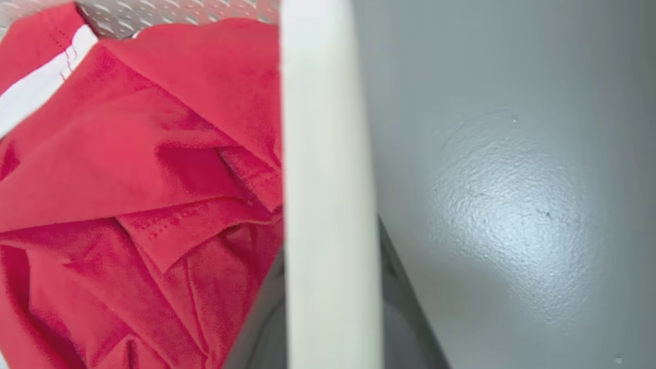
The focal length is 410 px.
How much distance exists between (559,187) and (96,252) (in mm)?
197

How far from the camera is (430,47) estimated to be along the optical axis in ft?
0.655

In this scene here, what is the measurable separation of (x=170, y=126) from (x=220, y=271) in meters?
0.058

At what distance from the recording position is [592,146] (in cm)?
18.1

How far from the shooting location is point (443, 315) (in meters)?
0.192

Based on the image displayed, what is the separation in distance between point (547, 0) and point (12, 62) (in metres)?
0.241

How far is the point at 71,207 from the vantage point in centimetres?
15.2

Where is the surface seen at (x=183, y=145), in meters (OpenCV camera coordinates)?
(-0.053, -0.015, 0.152)

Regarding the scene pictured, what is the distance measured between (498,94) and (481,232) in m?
0.064

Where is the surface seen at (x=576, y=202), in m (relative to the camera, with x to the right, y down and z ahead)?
(0.109, 0.008, 0.182)

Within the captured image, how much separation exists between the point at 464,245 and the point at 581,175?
0.059m

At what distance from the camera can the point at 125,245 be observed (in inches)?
6.25

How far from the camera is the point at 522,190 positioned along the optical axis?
7.33 inches

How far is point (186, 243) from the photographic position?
149 millimetres

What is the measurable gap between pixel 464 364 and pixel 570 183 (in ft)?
0.310

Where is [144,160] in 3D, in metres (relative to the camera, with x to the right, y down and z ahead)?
(-0.067, -0.009, 0.149)

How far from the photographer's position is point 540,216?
0.184 m

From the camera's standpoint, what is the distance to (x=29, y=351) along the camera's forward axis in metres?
0.161
